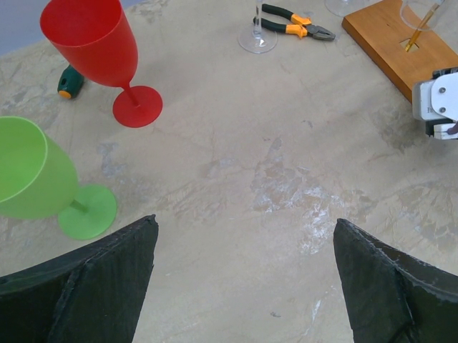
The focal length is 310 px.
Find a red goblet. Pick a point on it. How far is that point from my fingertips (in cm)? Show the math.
Where the fingertips would meet: pixel (245, 224), depth ~ 14.8 cm
Red goblet: pixel (86, 28), depth ~ 34.7 cm
Forward = object depth - fingertip depth = 34.7 - 14.8 = 19.9 cm
Right of the fingertips ~ -19.3 cm
Down from the fingertips ~ -19.0 cm
Straight-line distance = sqrt(forward**2 + right**2 + down**2) = sqrt(19.9**2 + (-19.3)**2 + (-19.0)**2) = 33.6 cm
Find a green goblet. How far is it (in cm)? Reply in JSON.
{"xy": [16, 179], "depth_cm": 31.0}
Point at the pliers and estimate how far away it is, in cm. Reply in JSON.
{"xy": [303, 28], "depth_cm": 52.1}
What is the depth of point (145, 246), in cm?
12.9
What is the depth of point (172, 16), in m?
0.539
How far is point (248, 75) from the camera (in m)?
0.498
